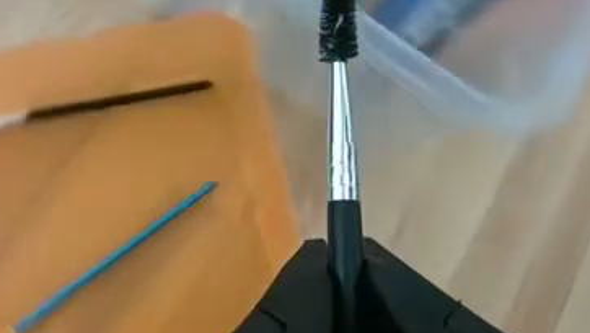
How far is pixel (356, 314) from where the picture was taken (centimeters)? about 9.0 cm
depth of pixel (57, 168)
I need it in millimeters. about 297 mm
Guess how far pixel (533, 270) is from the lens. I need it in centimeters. about 34.2 cm
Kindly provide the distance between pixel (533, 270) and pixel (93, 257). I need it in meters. about 0.272 m
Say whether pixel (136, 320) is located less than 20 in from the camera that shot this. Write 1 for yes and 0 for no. 1
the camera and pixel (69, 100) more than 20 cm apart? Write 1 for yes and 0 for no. 1
